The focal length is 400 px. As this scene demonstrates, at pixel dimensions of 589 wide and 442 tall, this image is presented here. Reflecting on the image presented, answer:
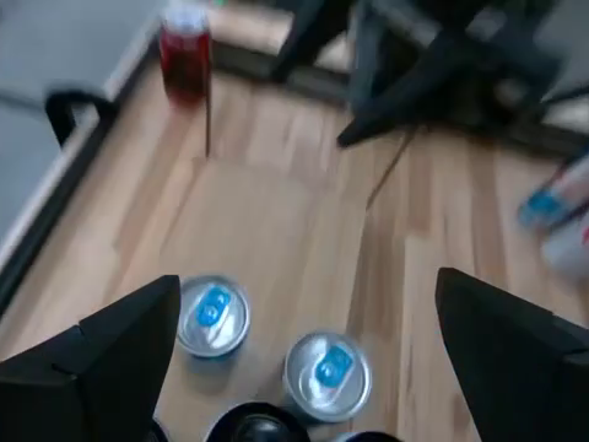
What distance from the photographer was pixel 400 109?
22.7cm

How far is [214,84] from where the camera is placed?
603 mm

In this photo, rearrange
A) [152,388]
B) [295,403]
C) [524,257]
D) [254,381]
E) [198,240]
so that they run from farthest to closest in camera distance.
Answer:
[524,257] → [198,240] → [254,381] → [295,403] → [152,388]

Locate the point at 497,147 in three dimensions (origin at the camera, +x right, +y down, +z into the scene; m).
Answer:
(0.311, -0.113, 0.640)

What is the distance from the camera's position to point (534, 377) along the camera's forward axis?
0.07m

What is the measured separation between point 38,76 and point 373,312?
1.89 metres

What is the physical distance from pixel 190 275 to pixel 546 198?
45.9 cm

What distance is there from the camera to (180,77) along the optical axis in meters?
0.52

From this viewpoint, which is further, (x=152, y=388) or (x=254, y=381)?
(x=254, y=381)

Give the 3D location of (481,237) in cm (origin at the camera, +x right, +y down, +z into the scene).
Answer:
(24.2, 2.2, 54.0)

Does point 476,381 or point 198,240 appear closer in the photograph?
point 476,381

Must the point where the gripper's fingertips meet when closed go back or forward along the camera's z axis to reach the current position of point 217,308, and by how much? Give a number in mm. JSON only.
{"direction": "forward", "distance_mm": 132}

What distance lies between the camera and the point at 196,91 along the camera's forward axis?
0.54m

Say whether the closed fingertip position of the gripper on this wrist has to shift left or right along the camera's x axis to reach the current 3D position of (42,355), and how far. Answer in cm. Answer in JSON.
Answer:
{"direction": "left", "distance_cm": 4.1}

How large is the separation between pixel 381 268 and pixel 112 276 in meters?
0.31

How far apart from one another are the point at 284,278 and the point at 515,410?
33.2 centimetres

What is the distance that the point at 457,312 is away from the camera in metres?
0.10

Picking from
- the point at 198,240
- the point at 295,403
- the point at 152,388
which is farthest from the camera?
the point at 198,240

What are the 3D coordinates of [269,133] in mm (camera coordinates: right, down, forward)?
(-37, -125, 569)

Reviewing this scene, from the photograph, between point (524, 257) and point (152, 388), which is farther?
point (524, 257)

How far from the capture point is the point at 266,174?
1.542ft

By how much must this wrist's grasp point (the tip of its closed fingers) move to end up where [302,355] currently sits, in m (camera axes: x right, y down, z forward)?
(0.004, 0.060, 0.126)

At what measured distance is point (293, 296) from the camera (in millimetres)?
396

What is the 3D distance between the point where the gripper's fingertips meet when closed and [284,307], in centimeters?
28.6

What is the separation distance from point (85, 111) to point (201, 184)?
216mm

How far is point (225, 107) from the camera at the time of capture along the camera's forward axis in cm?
58.0

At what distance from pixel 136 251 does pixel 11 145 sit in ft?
4.66
